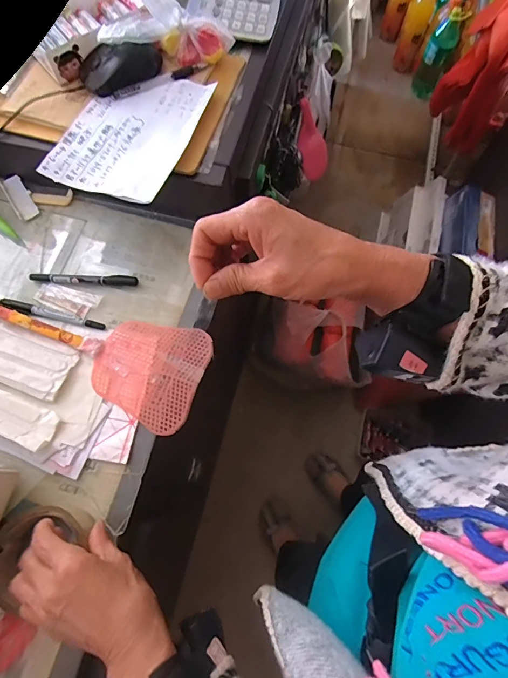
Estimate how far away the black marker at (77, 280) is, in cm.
51.5
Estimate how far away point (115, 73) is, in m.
0.497
